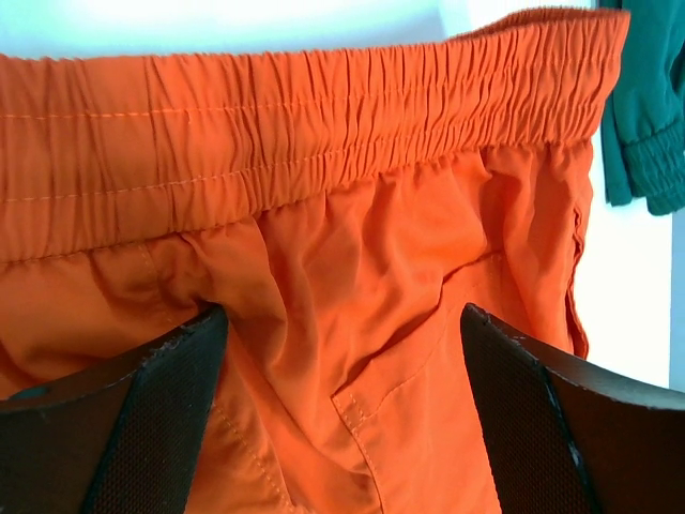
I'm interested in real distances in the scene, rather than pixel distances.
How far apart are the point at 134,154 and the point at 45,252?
34 millimetres

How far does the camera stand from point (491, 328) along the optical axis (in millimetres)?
117

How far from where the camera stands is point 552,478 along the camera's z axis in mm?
83

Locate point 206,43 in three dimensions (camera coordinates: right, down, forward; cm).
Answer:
(-4.5, -7.0, 13.4)

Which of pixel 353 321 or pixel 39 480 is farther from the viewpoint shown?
pixel 353 321

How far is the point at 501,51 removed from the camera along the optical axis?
0.160 m

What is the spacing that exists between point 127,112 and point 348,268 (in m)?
0.085

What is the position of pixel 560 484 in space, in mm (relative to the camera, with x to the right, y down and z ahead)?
(41, 43, 80)

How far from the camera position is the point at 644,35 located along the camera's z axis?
0.322 m

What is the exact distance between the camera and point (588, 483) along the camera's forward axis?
0.072m

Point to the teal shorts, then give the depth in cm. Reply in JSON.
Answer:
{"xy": [642, 118], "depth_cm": 34.5}

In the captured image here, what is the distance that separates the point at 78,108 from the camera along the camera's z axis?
102mm

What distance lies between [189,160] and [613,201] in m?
0.369

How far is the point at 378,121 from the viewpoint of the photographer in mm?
145

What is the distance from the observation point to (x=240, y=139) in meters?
0.121

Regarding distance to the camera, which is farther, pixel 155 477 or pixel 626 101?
pixel 626 101

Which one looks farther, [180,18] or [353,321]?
[353,321]

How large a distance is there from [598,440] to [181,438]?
95mm
